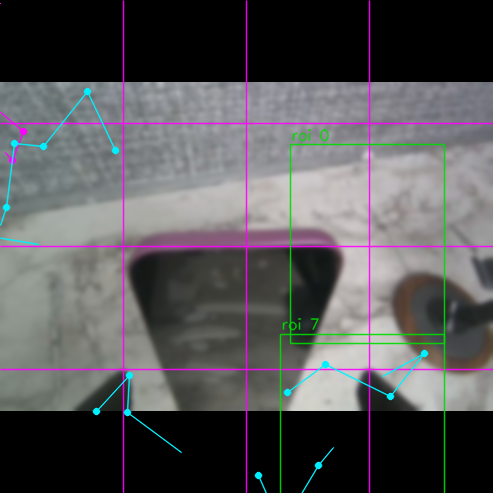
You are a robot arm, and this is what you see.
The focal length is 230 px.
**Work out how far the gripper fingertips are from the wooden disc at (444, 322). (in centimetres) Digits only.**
24.3

